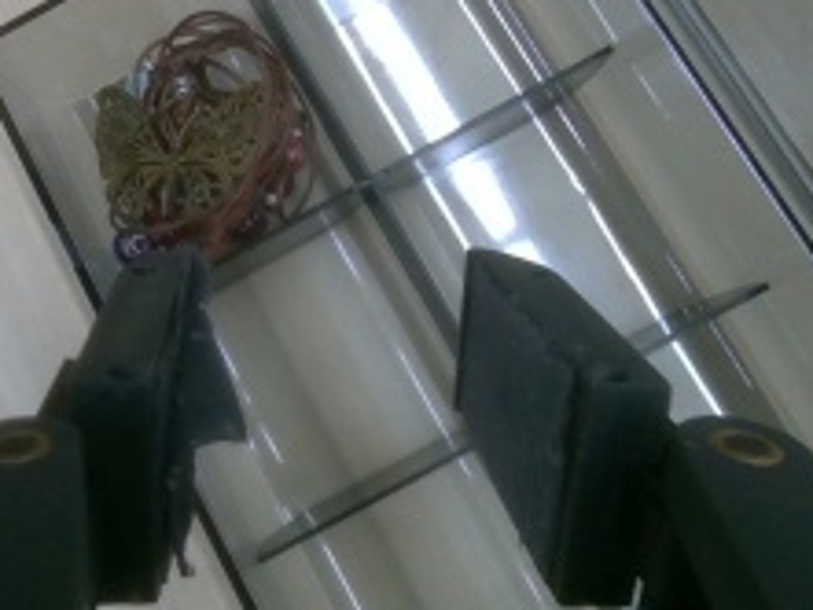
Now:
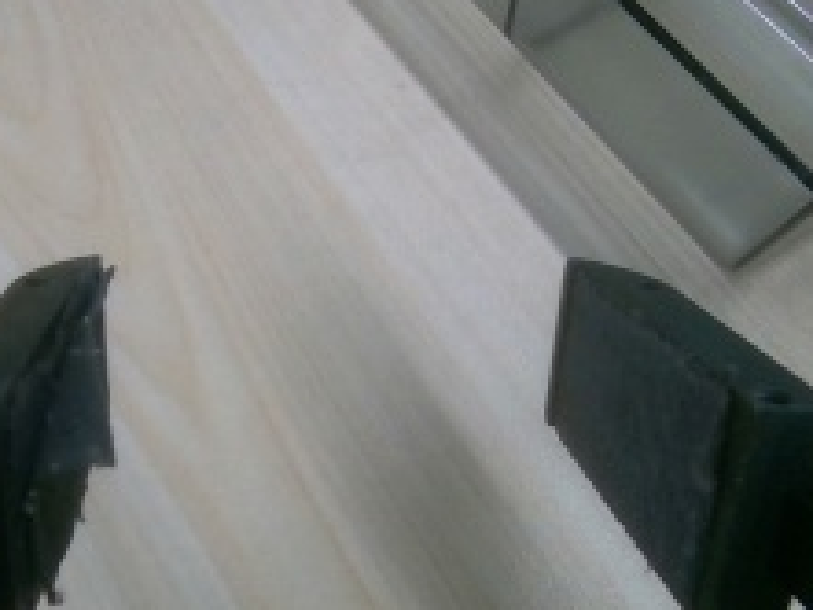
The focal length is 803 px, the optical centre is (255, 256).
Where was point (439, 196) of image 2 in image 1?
out of view
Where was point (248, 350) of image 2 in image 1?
out of view
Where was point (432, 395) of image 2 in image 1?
out of view
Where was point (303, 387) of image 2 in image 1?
out of view
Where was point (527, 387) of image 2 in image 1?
out of view
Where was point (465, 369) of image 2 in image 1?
out of view
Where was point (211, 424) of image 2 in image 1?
out of view
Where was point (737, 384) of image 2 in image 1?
on the gripper
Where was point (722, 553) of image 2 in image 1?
on the gripper
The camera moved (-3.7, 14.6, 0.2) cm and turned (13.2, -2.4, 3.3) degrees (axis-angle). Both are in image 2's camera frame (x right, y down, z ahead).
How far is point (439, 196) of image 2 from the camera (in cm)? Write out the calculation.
Match in image 1: out of view, so can't triangulate
Depth by eye ~ 15.9 cm
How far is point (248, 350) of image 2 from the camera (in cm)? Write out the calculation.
Match in image 1: out of view, so can't triangulate
Depth by eye ~ 15.5 cm
